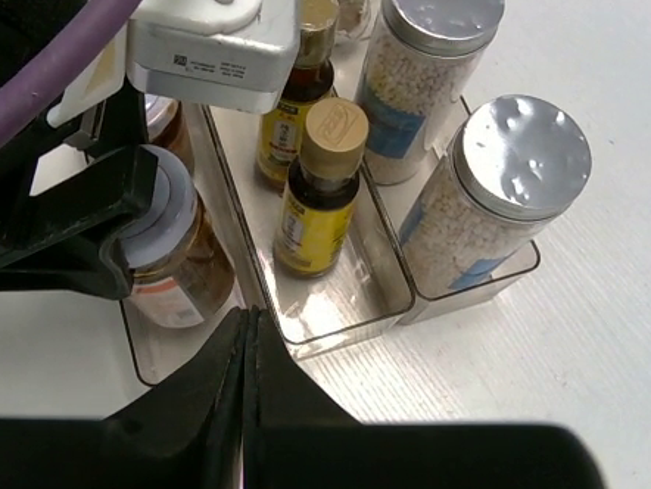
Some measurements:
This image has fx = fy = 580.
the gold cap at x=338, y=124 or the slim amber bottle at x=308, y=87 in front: the gold cap
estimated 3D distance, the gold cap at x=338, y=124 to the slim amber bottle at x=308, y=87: 0.06 metres
